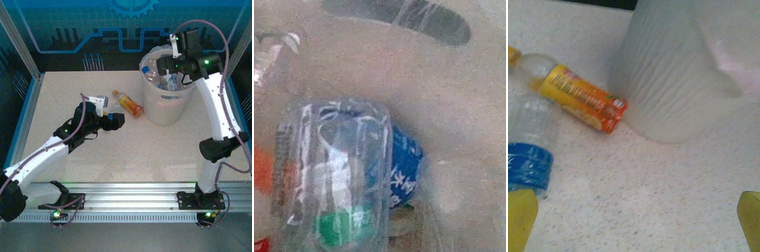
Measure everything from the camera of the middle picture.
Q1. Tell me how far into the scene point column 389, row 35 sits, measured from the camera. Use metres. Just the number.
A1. 0.284

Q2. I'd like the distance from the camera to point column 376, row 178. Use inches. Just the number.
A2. 8.6

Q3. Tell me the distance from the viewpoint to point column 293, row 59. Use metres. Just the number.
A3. 0.240

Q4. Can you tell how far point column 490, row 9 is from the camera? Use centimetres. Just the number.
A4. 24.4

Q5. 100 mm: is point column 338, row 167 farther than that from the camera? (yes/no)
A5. Yes.

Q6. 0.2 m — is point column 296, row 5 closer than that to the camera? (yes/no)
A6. No.

